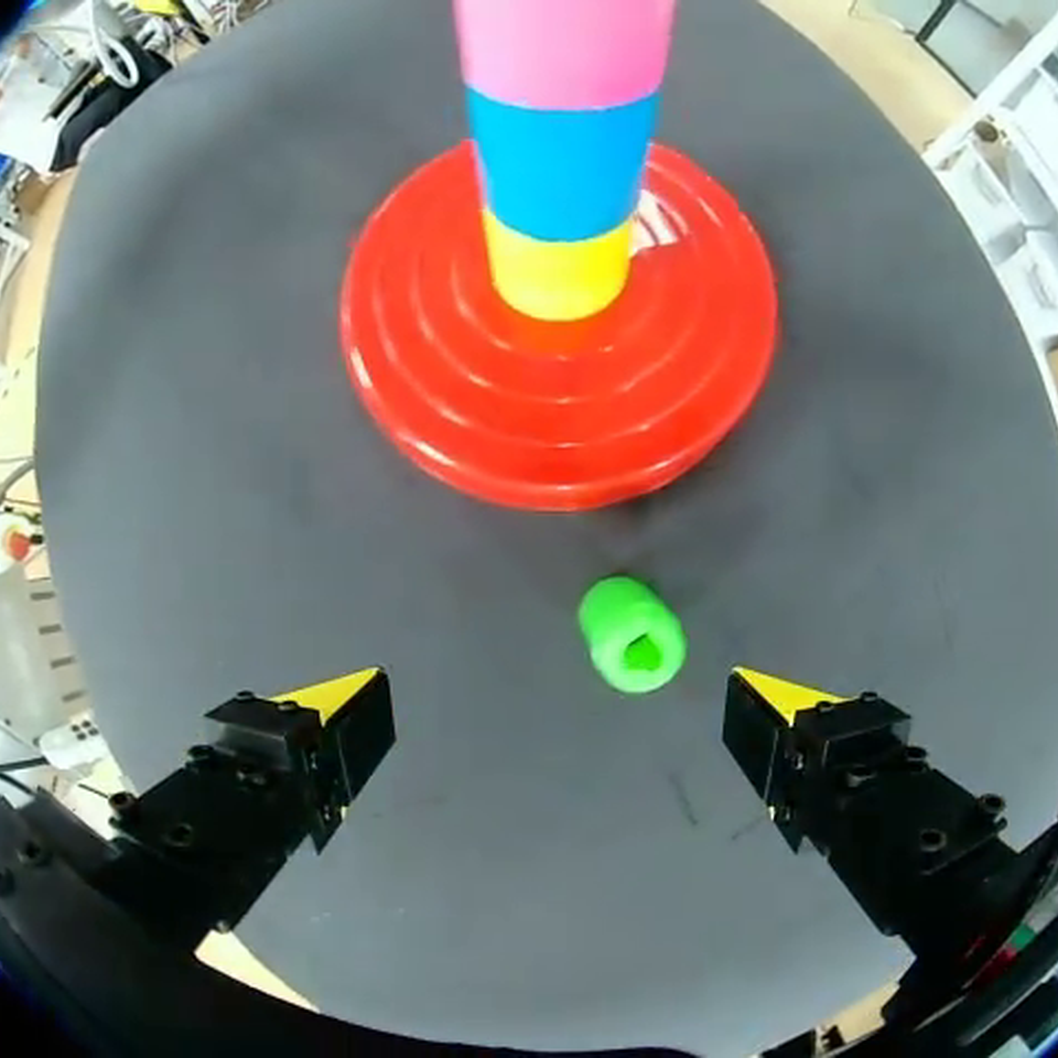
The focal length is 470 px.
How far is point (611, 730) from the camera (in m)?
0.16
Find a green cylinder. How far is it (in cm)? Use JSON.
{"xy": [633, 631], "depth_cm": 11.3}
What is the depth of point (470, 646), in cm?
16.5
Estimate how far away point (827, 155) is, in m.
0.17
